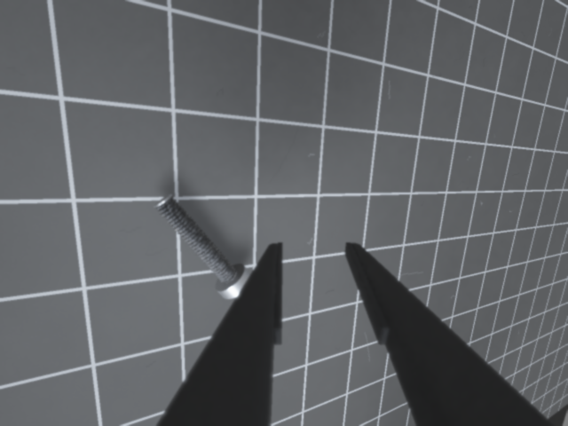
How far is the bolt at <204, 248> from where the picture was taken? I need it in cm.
It's roughly 10.3 cm from the lens.
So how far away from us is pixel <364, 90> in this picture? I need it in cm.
Around 13.2 cm.
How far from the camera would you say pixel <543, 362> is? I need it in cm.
31.4 cm, roughly.
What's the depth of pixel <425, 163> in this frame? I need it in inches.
The camera is 6.3 in from pixel <425, 163>.
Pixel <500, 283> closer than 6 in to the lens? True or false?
false
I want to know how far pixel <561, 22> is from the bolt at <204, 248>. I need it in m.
About 0.289 m, straight-line.
